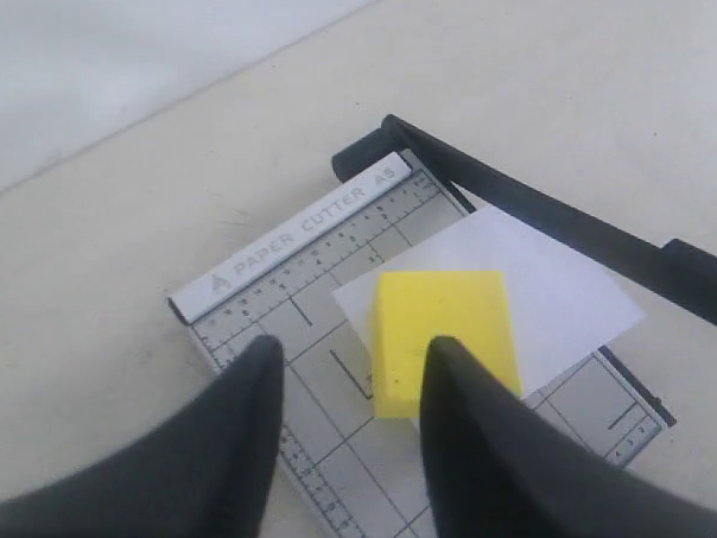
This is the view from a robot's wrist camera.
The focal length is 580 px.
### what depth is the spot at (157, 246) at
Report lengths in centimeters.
~38.3 cm

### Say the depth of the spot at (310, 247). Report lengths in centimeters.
~35.0 cm

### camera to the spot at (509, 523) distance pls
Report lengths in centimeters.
~8.2 cm

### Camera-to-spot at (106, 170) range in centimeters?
~39.9 cm

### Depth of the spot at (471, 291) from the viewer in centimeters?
~28.1 cm

